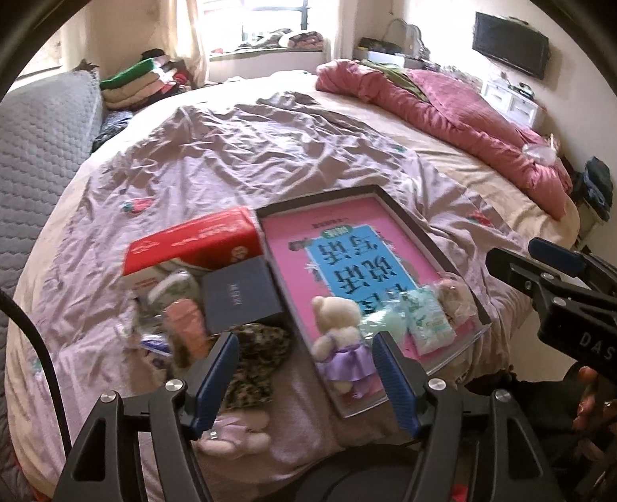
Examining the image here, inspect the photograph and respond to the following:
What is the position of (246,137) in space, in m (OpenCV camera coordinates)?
(-0.175, -0.325, 0.625)

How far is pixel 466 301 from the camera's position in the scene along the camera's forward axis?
0.808 ft

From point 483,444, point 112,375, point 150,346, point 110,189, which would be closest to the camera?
point 483,444

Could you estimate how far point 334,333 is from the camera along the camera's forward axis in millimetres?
226

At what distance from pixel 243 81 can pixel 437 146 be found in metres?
1.356

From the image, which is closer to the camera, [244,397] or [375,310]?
[244,397]

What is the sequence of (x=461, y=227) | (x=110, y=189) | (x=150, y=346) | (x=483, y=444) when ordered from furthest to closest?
(x=110, y=189), (x=461, y=227), (x=150, y=346), (x=483, y=444)

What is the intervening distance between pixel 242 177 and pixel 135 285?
0.333 m

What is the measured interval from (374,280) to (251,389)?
0.205m

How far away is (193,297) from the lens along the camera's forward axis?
245mm

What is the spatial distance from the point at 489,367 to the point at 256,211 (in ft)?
1.482

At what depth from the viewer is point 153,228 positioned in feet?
1.297

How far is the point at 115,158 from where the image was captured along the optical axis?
1.686 ft

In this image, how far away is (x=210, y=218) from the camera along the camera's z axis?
287 millimetres

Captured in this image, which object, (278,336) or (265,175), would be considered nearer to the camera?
(278,336)

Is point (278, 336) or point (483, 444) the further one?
point (278, 336)

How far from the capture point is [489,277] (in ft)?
1.074

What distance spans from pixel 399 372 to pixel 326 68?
1330 millimetres

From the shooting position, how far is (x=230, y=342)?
10.1cm

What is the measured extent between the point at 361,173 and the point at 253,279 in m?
0.365

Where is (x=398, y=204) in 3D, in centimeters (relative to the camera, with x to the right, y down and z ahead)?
(14.8, -7.8, 38.0)

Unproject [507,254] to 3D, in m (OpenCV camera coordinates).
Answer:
(0.117, -0.001, 0.109)

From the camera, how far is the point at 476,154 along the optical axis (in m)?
0.644
